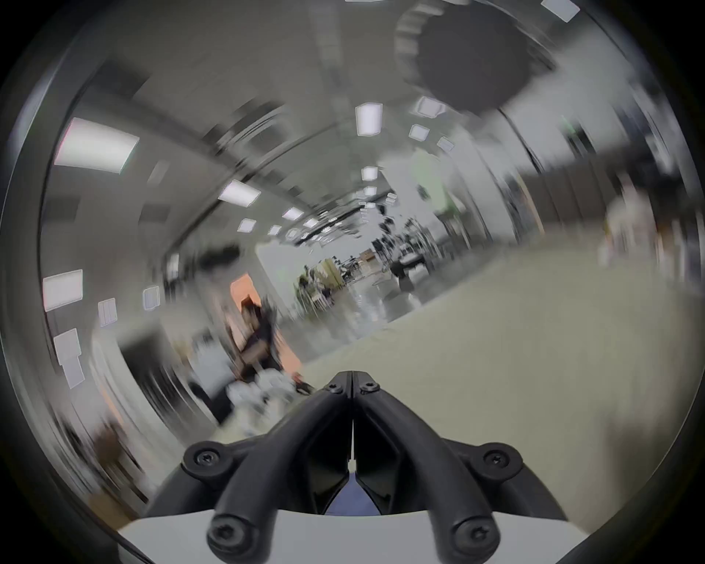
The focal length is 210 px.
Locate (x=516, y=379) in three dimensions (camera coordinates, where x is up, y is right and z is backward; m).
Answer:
(-0.188, 0.318, -0.293)

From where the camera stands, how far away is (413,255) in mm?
3876

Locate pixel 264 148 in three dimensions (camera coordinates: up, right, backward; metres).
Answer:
(2.276, -1.500, -2.865)

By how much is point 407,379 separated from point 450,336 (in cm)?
19.3

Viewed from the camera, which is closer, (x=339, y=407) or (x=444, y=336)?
(x=339, y=407)

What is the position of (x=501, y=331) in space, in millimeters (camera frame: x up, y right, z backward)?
(-129, 388, -446)

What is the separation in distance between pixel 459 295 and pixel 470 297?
7.6 centimetres

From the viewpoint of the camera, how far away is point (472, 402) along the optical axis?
32.2cm

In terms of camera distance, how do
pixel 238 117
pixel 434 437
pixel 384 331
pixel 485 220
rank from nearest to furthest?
1. pixel 434 437
2. pixel 384 331
3. pixel 238 117
4. pixel 485 220

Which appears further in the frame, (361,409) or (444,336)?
(444,336)

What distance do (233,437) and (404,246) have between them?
13.510ft

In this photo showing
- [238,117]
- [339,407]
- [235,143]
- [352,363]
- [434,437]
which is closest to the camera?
[434,437]

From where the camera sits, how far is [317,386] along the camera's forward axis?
0.80m

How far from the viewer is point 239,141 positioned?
2.39 metres

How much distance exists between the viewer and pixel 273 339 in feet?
5.46

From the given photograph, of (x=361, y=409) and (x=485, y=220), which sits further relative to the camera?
(x=485, y=220)

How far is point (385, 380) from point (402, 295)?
2.61 metres

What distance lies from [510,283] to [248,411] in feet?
3.69

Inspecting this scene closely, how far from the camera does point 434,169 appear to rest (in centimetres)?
332.3

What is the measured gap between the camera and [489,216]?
2705mm

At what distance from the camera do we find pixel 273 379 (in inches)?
26.41

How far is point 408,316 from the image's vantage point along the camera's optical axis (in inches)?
36.99

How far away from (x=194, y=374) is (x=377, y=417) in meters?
2.63
